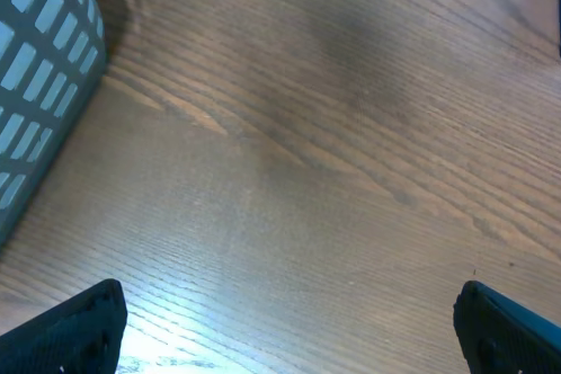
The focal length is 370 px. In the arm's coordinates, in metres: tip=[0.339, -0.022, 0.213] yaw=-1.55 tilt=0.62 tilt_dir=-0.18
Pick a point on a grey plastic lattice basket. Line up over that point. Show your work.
Grey plastic lattice basket: pixel (16, 46)
Where the gripper would land: (247, 250)
Error right in the picture ≈ -0.133 m
Error up in the picture ≈ 0.114 m
Picture right, in the arm's axes = (cos(yaw), sin(yaw)) = (cos(-1.55), sin(-1.55)) = (0.021, -1.000)
Picture up, in the arm's axes = (-sin(yaw), cos(yaw)) = (1.000, 0.021)
Move = error right × picture right + error up × picture up = -0.133 × (0.021, -1.000) + 0.114 × (1.000, 0.021) = (0.111, 0.135) m
New position = tip + move = (0.339, -0.022) + (0.111, 0.135) = (0.450, 0.113) m
Distance to move = √(0.111² + 0.135²) = 0.175 m
Lined up already (within 0.02 m)? 0.175 ≥ 0.02, so no
